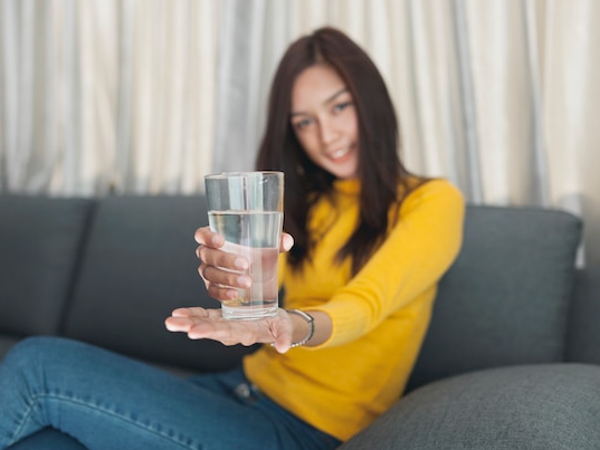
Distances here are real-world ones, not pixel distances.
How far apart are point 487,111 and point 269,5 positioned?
0.84 metres

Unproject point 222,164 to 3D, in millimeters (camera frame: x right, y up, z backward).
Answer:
(-248, 194, -2251)

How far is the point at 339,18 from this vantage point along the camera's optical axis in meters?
2.05

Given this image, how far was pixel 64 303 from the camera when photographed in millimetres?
2146

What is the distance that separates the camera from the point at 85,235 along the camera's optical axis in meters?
2.23

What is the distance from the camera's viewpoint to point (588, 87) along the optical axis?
5.28 feet

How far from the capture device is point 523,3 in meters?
1.68

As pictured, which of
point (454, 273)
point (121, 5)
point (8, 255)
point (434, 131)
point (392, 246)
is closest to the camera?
point (392, 246)

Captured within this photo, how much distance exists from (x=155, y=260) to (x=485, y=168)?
35.7 inches

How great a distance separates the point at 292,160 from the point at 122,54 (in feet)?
4.23

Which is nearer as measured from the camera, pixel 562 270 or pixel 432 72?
pixel 562 270

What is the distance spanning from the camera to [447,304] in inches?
56.7

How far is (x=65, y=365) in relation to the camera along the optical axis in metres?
1.15

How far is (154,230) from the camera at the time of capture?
1.97 metres

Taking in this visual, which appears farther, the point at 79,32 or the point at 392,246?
the point at 79,32

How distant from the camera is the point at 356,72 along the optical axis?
4.68ft

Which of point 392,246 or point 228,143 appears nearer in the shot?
point 392,246

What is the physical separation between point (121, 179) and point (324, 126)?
4.57 feet

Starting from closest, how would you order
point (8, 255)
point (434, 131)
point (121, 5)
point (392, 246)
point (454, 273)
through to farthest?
point (392, 246), point (454, 273), point (434, 131), point (8, 255), point (121, 5)

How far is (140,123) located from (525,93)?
4.64 ft

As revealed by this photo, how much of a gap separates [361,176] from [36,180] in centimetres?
183

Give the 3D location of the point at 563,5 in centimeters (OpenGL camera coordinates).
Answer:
(61, 51, -162)

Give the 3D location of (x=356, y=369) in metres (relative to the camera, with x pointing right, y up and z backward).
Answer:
(0.10, -0.26, -1.28)
